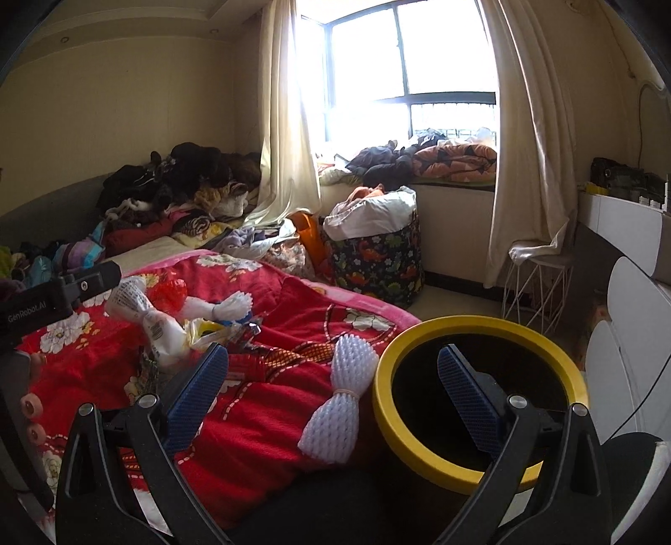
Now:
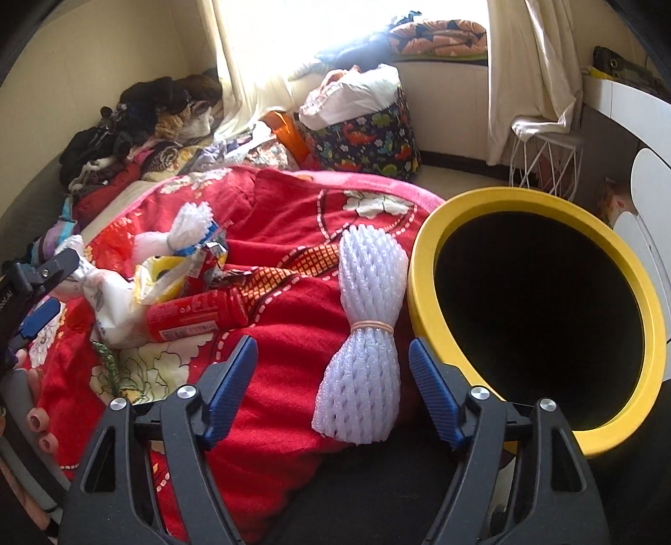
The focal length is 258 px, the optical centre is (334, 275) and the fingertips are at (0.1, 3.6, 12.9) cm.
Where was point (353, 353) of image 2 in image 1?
[332, 405]
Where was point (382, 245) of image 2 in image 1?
[362, 349]
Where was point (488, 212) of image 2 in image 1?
[447, 335]
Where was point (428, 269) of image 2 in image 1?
[389, 368]
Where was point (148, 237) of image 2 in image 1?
[196, 301]
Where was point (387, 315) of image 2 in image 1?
[356, 389]
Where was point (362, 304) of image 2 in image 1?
[342, 379]
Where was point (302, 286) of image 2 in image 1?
[306, 366]
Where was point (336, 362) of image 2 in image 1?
[320, 409]
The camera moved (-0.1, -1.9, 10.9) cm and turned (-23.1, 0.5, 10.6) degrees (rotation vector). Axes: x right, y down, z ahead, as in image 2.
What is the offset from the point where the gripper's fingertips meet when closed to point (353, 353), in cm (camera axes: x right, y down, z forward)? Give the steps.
In image 1: (332, 405)
Lens distortion: too large to triangulate
Depth: about 14.1 cm
Right of the camera: about 1.1 cm
Down from the camera: about 4.4 cm
Offset = (right, down, depth) - fingertips = (1.1, 4.4, 14.1) - (0.1, 3.6, 12.9) = (1.0, 0.8, 1.2) cm
Would the fingertips close on that exact spot? maybe
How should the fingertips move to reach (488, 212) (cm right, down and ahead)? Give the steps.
In image 1: (447, 335)
Lens distortion: too large to triangulate
Depth: about 22.0 cm
Right of the camera: about 15.6 cm
Down from the camera: about -6.3 cm
Offset = (right, down, depth) - fingertips = (15.6, -6.3, 22.0) - (0.1, 3.6, 12.9) = (15.5, -9.9, 9.1) cm
Would the fingertips close on that exact spot? no
